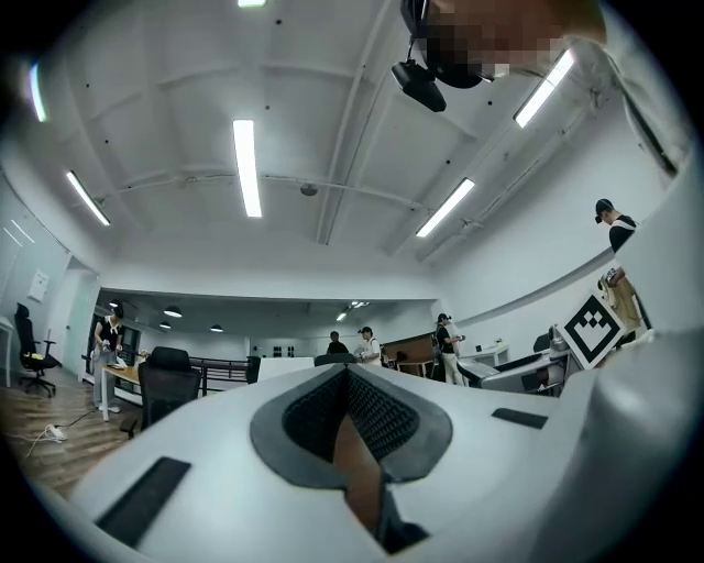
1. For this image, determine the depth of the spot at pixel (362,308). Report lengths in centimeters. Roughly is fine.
601
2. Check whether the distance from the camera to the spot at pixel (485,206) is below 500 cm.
yes
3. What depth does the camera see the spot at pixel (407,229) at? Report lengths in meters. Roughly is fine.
3.37
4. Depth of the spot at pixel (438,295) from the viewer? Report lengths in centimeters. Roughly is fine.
401
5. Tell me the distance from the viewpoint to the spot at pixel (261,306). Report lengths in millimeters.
4999
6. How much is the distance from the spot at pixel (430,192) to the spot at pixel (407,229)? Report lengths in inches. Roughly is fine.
35
